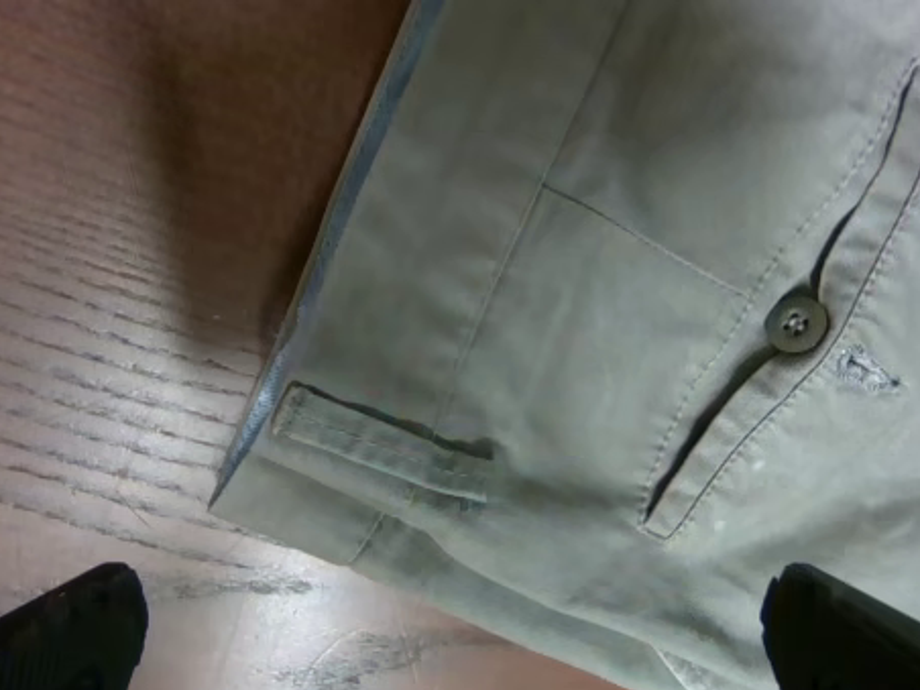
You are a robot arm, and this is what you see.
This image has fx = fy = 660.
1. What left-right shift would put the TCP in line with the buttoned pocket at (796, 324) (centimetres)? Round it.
right 9
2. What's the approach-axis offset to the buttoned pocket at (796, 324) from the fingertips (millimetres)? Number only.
89
